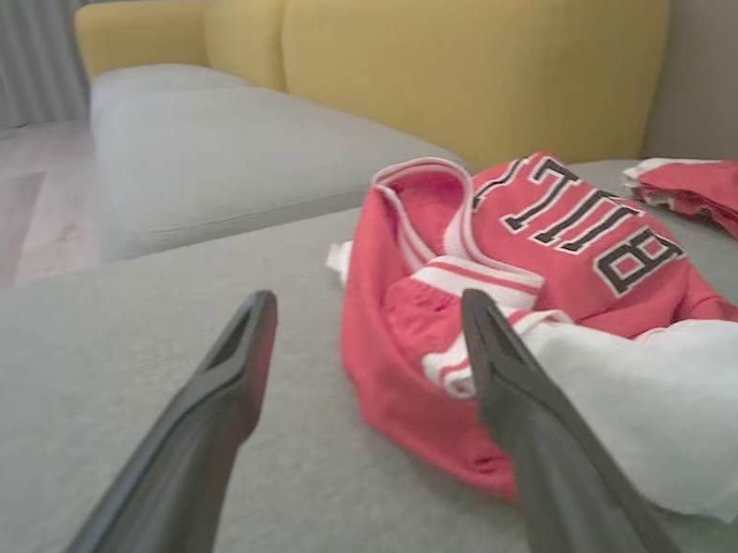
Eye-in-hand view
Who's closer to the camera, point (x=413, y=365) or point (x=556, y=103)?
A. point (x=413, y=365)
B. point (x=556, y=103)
A
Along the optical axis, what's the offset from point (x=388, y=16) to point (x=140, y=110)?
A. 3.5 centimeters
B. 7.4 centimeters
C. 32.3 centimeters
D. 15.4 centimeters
D
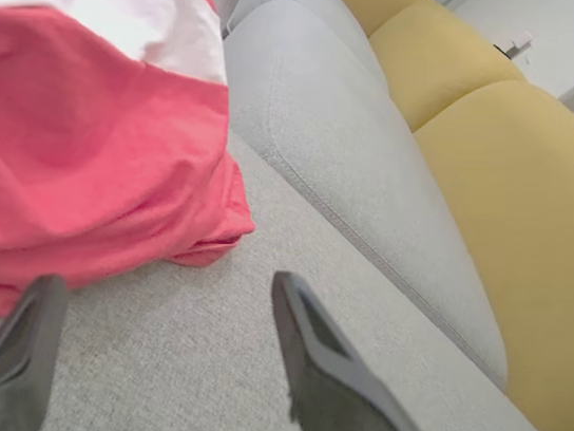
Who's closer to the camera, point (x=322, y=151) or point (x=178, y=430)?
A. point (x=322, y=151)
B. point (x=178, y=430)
B
